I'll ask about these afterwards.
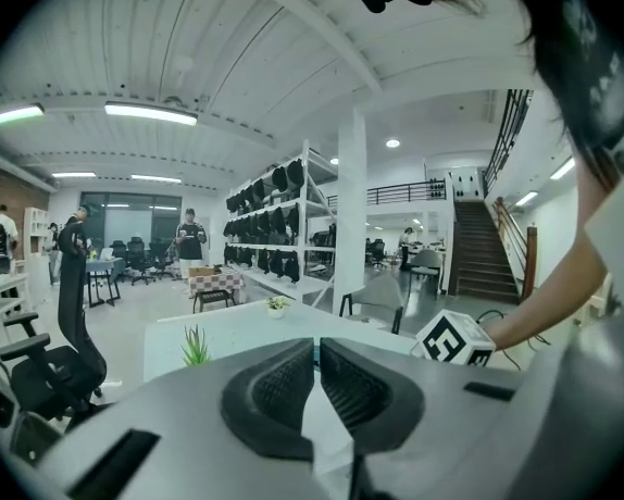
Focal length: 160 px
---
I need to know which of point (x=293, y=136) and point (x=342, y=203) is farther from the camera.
point (x=293, y=136)
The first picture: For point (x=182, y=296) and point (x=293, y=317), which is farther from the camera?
point (x=182, y=296)
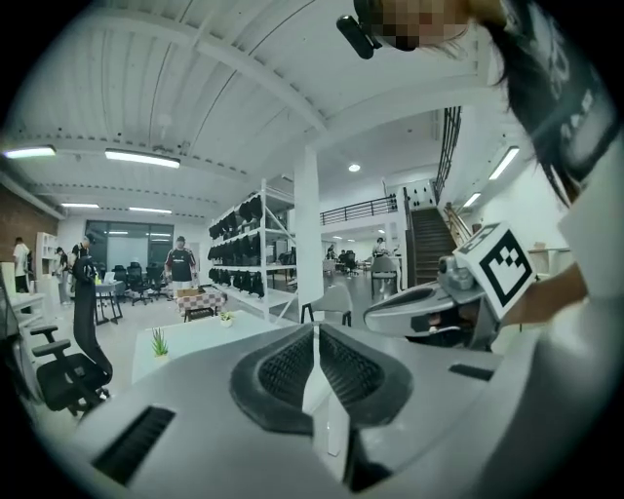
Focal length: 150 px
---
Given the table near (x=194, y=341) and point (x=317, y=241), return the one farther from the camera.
point (x=317, y=241)
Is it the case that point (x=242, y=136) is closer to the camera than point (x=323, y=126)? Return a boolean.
false
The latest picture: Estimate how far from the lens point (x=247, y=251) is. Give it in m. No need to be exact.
approximately 1.6 m
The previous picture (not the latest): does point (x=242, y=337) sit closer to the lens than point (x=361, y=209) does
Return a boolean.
true
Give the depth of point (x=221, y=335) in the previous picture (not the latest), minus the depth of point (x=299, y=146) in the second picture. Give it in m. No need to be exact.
-1.4 m
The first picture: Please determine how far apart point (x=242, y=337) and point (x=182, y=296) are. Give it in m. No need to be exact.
approximately 3.2 m
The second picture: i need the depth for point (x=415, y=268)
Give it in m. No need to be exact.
approximately 2.8 m
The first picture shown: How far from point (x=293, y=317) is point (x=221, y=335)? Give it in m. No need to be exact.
approximately 0.3 m
